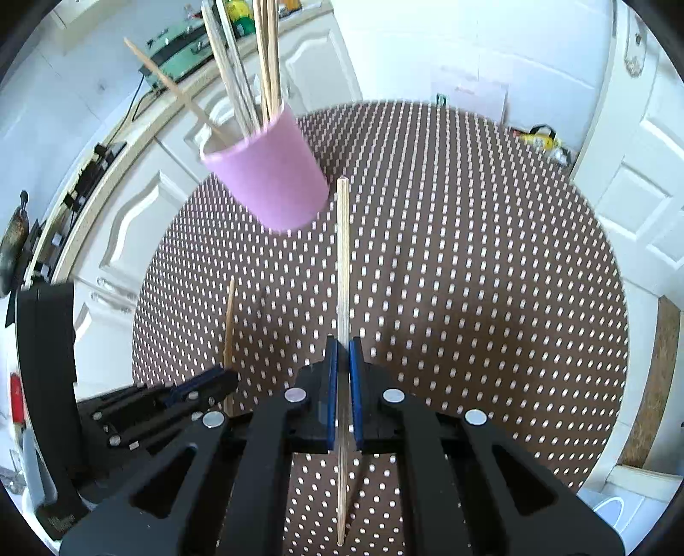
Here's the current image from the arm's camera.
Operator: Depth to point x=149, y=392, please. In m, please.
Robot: Around 0.120m.
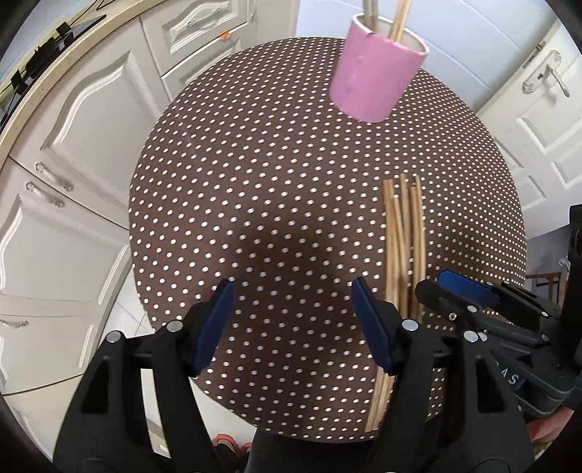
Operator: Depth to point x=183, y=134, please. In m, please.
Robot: Around 0.200m.
